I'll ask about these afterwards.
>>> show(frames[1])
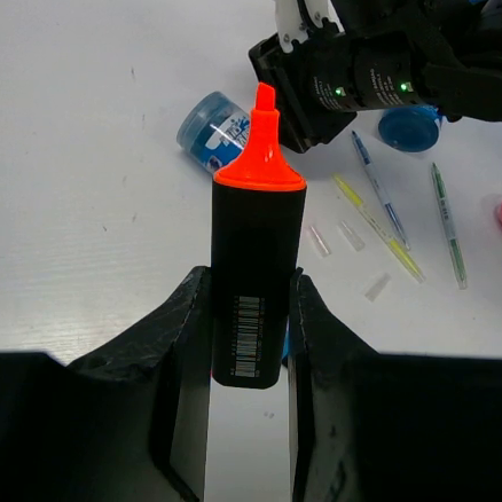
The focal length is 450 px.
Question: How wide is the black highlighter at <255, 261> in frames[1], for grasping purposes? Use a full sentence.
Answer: The span of the black highlighter at <255, 261> in frames[1] from edge to edge is 2.6 centimeters.

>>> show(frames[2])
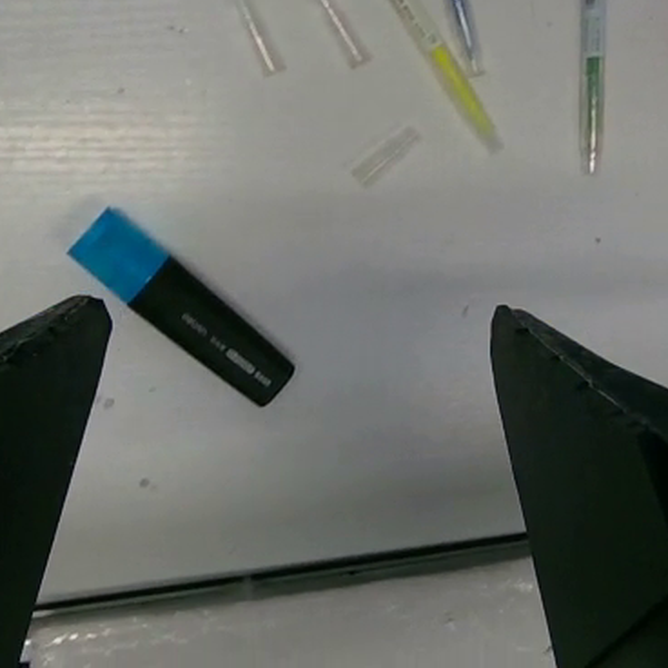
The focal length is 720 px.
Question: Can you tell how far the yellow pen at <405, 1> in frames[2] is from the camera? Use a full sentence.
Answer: The camera sees the yellow pen at <405, 1> in frames[2] at a depth of 30.8 centimeters.

